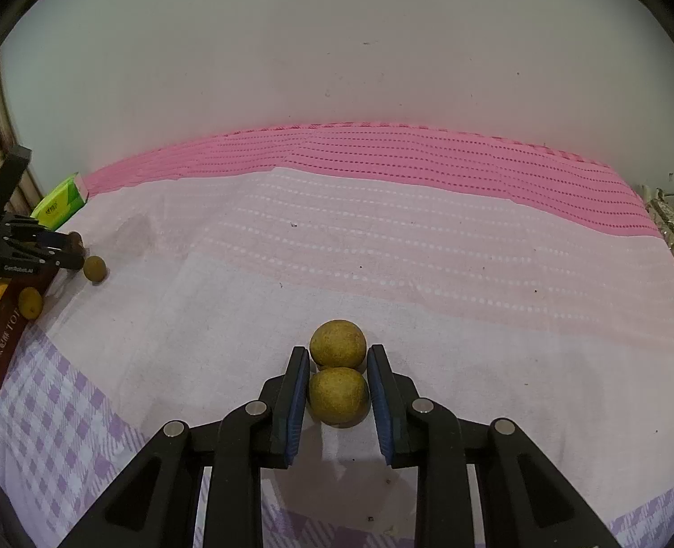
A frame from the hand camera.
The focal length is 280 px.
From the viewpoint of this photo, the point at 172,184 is 286 millimetres away.
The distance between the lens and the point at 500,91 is 250 millimetres.
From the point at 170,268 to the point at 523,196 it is 310 millimetres.
